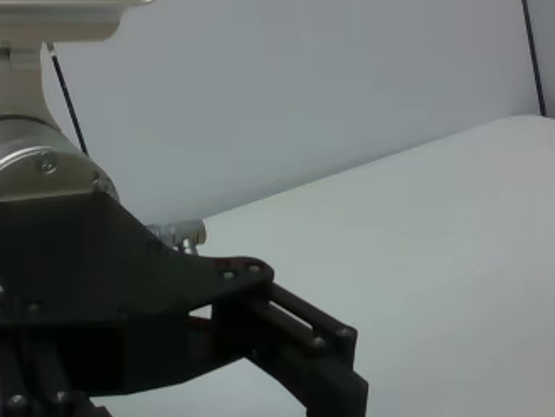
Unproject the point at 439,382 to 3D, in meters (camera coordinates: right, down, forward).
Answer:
(0.079, 0.085, 0.496)

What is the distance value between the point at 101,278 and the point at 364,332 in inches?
11.34

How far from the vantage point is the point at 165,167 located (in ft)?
2.797

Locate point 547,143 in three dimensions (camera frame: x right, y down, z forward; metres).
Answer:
(0.214, -0.051, 0.818)

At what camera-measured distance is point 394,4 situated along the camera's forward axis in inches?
34.30

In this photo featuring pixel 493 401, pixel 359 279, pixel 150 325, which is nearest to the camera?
pixel 150 325

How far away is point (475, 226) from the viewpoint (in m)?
0.685

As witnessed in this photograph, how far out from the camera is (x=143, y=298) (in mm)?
299

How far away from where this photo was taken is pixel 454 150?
0.866 m

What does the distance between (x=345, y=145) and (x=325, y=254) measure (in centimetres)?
20.9

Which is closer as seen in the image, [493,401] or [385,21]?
[493,401]

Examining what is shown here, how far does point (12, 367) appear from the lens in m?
0.275

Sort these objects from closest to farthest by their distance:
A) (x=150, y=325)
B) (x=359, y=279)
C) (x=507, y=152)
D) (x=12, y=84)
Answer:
(x=150, y=325)
(x=12, y=84)
(x=359, y=279)
(x=507, y=152)

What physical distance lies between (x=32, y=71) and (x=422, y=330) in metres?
0.272

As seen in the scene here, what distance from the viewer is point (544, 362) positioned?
48.9 cm

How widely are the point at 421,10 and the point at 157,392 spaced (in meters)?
0.459

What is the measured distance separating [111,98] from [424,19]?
275 millimetres

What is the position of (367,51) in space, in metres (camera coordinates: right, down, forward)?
(0.077, -0.134, 0.875)

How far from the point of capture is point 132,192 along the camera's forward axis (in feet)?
2.789

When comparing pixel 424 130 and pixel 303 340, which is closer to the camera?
pixel 303 340

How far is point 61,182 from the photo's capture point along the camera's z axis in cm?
34.1

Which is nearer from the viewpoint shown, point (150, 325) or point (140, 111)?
point (150, 325)

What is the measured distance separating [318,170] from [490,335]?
38.0 cm
